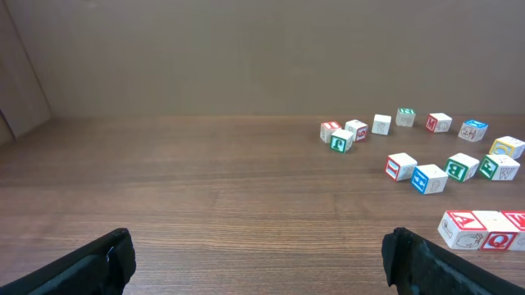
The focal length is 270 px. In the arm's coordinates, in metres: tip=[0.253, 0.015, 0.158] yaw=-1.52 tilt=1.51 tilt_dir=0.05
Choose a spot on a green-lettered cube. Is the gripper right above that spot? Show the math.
Green-lettered cube: pixel (341, 136)
Going straight down, the gripper lands: below the image
Gap right in the image: about 0.135 m
Gap up in the image: about 0.344 m
Image right, in the arm's axes = (cos(yaw), sin(yaw)) = (cos(-1.52), sin(-1.52)) = (0.051, -0.999)
Image up, in the arm's axes = (-sin(yaw), cos(yaw)) = (0.999, 0.051)
Move = gap right * image right + gap up * image up = 0.135 * (0.051, -0.999) + 0.344 * (0.999, 0.051) = (0.351, -0.117) m
New position = tip + move = (0.253, 0.015) + (0.351, -0.117) = (0.604, -0.102) m
Distance to move = sqrt(0.351^2 + (-0.117)^2) = 0.370 m
Lined up (within 0.02 m)? 0.370 >= 0.02, so no
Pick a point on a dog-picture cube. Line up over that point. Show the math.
Dog-picture cube: pixel (462, 229)
Going straight down, the gripper lands: below the image
Gap right in the image: about 0.209 m
Gap up in the image: about 0.133 m
Image right, in the arm's axes = (cos(yaw), sin(yaw)) = (cos(-1.52), sin(-1.52)) = (0.051, -0.999)
Image up, in the arm's axes = (-sin(yaw), cos(yaw)) = (0.999, 0.051)
Move = gap right * image right + gap up * image up = 0.209 * (0.051, -0.999) + 0.133 * (0.999, 0.051) = (0.144, -0.202) m
New position = tip + move = (0.253, 0.015) + (0.144, -0.202) = (0.397, -0.187) m
Distance to move = sqrt(0.144^2 + (-0.202)^2) = 0.248 m
Already lined up (within 0.02 m)? 0.248 >= 0.02, so no
